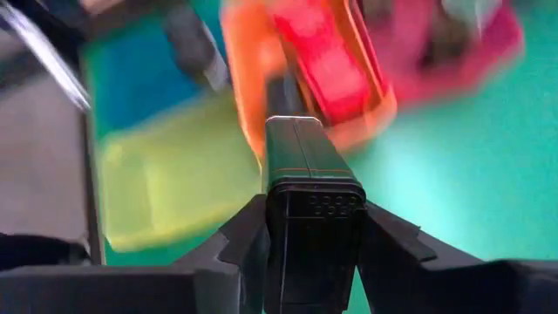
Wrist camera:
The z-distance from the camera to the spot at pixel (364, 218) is 8.7 centimetres.
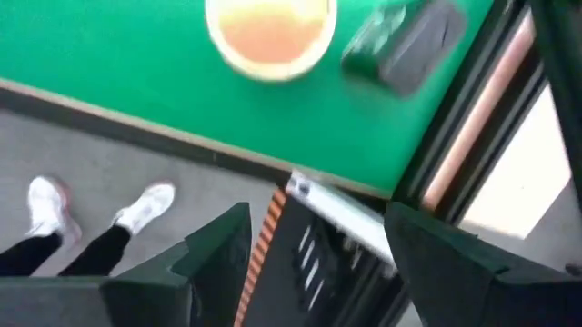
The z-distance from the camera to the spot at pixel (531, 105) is 27.6 centimetres.
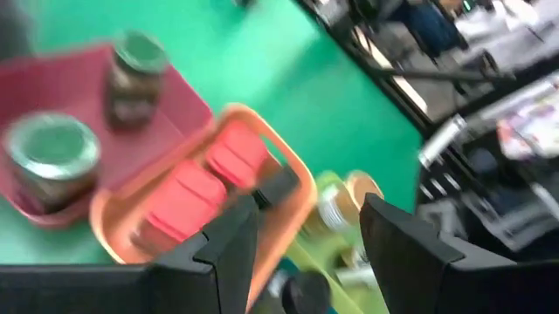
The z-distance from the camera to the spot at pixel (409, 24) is 243.0 centimetres.
